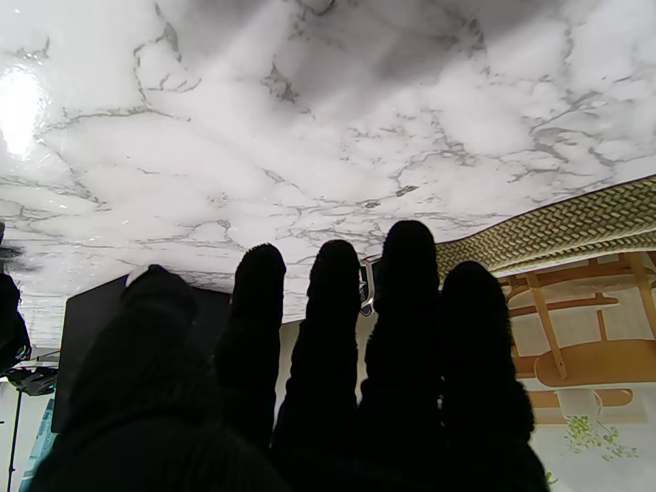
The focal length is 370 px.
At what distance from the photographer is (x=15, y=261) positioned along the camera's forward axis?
0.289 metres

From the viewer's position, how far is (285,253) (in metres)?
0.319

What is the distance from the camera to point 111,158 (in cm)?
17.4

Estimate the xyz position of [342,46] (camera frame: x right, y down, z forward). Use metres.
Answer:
(0.005, -0.067, 0.129)

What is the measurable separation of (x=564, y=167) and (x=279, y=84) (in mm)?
170

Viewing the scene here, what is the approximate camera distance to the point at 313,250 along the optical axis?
32.0 cm

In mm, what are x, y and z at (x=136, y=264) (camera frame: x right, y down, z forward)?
(-169, 16, 318)

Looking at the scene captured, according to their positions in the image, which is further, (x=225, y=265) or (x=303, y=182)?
(x=225, y=265)

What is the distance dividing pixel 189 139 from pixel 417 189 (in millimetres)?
132

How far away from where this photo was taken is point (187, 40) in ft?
0.395

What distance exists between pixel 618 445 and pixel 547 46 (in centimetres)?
55.7

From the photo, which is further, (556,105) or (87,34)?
(556,105)

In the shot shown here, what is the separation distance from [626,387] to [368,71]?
581 millimetres

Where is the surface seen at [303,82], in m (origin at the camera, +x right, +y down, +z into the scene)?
(-0.009, -0.061, 0.142)

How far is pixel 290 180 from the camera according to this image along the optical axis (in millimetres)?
207

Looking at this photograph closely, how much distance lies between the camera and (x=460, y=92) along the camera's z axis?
0.155 meters

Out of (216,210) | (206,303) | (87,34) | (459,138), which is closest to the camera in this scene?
(87,34)

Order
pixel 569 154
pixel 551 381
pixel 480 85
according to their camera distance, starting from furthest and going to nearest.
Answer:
pixel 551 381 → pixel 569 154 → pixel 480 85

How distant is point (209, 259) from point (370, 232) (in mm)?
141

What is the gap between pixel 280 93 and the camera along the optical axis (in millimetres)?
146

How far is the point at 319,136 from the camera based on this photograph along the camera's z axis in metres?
0.173

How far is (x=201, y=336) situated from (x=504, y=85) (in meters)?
0.357

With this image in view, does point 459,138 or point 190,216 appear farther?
point 190,216
